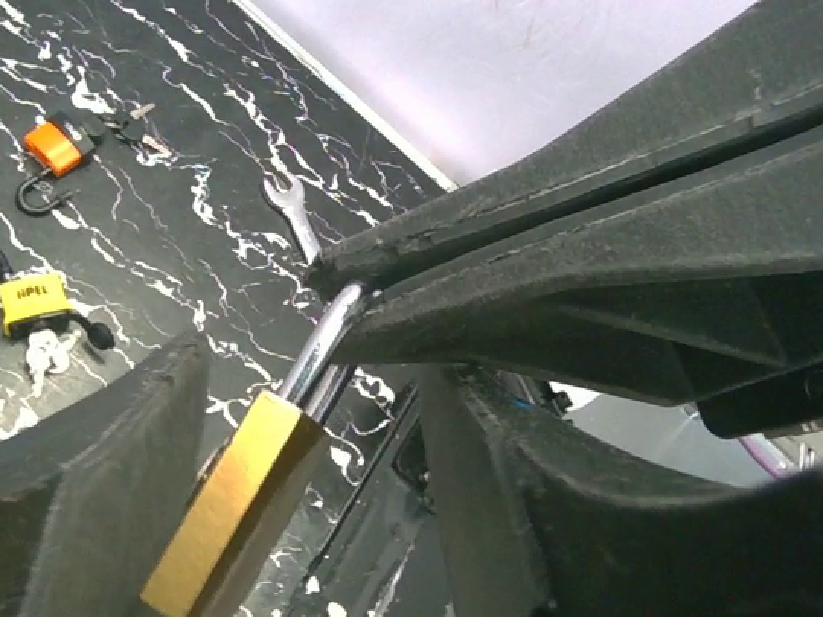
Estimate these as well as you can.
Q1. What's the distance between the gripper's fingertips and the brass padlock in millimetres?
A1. Around 47 mm, I'd say.

